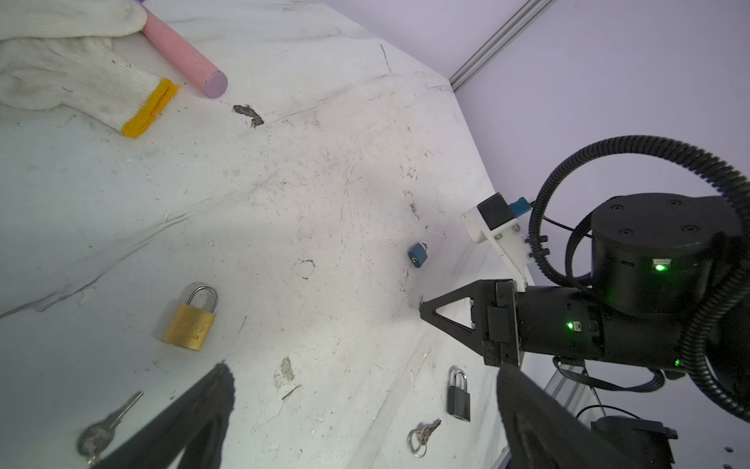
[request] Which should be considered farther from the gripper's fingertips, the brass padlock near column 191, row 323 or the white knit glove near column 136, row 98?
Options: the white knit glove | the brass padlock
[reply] the white knit glove
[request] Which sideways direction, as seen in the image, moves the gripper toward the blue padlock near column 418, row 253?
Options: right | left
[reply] right
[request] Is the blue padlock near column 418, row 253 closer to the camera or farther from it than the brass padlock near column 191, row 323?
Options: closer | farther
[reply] farther
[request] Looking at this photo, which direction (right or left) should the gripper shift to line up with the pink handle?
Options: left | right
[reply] left
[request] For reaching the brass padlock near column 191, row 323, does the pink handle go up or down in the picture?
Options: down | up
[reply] down
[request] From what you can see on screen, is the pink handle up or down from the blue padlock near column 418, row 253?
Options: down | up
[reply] up
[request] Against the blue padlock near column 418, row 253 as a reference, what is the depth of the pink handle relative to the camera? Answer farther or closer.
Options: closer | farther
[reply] closer
